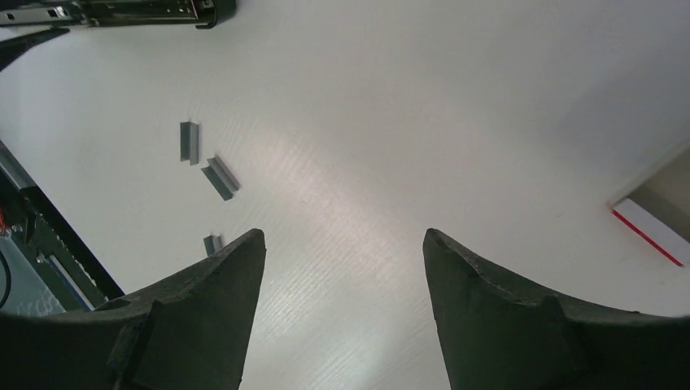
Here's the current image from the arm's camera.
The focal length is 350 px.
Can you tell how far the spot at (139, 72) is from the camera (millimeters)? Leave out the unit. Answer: 301
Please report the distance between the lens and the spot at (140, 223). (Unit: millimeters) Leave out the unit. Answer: 365
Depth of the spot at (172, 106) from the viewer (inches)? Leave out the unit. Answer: 11.5
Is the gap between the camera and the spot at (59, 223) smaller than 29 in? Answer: yes
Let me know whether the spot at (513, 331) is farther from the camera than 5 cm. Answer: yes
